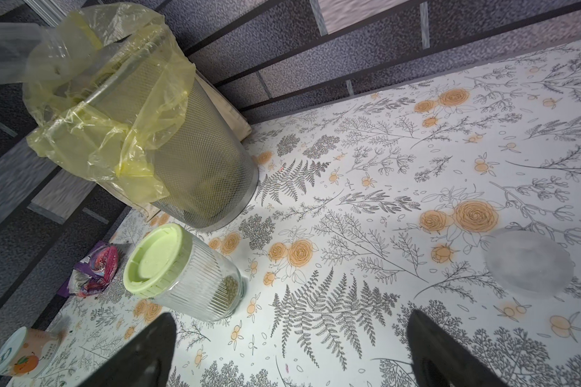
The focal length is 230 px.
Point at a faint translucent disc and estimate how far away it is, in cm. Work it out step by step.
Location: (526, 262)
Endpoints: (522, 296), (535, 232)
Size in the image = √((535 - 522)² + (296 - 232)²) = 65 px
True size ≈ 6.2 cm
Depth = focal length · true size / size in the image = 230 · 6.2 / 65 = 21.9 cm
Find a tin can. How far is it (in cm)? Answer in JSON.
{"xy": [22, 353], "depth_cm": 44.2}
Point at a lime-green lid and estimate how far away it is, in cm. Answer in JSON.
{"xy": [157, 256], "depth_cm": 27.3}
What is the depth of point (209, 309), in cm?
29.9
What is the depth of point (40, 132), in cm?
27.8
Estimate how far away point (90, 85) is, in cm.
41.5
